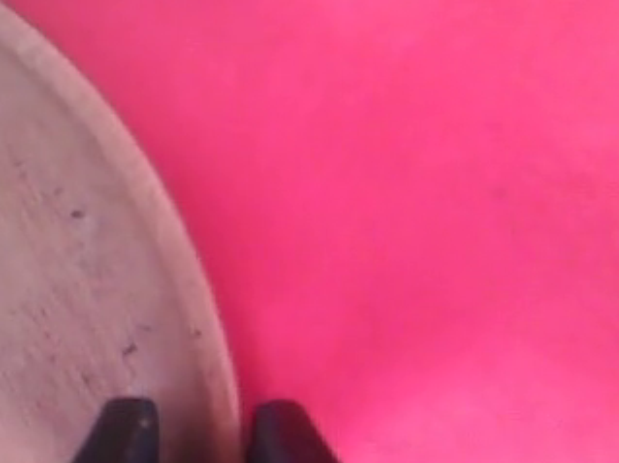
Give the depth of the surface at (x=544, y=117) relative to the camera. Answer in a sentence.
From where the picture was taken, the surface at (x=544, y=117) is about 0.111 meters away.
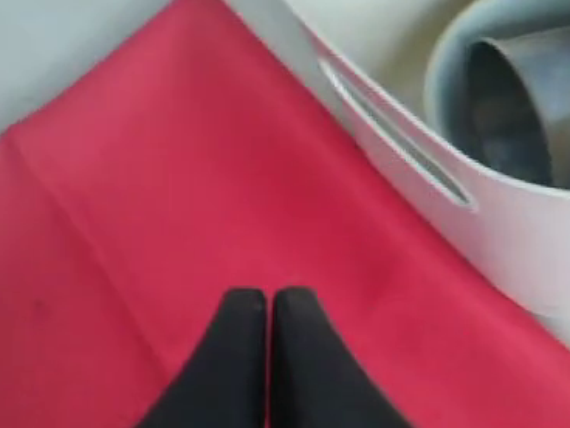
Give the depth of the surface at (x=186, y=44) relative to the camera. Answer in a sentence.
From where the picture was taken, the surface at (x=186, y=44) is about 0.425 meters away.
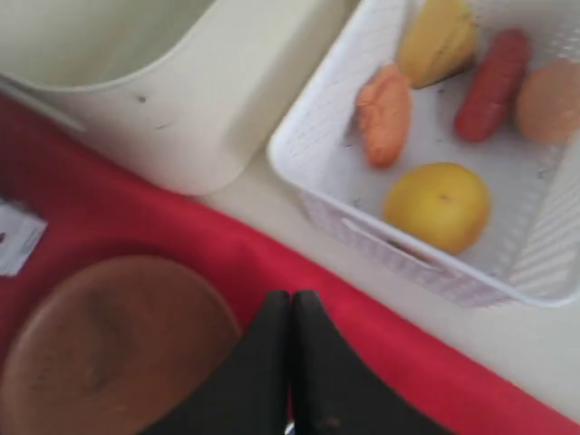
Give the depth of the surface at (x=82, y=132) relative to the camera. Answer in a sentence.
From where the picture was taken, the surface at (x=82, y=132) is about 0.243 meters away.
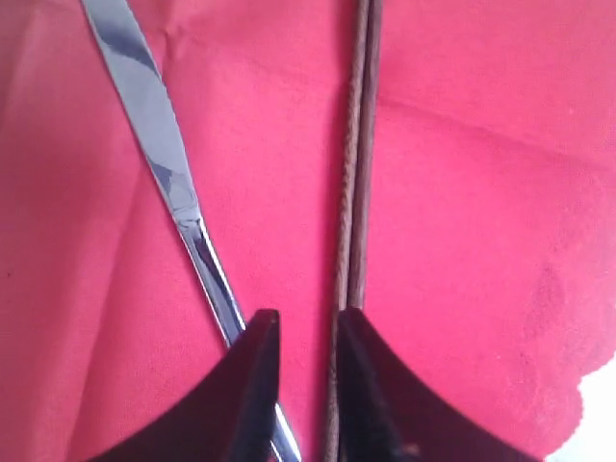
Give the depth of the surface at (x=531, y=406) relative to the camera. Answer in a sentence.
From where the picture was taken, the surface at (x=531, y=406) is about 0.193 meters away.
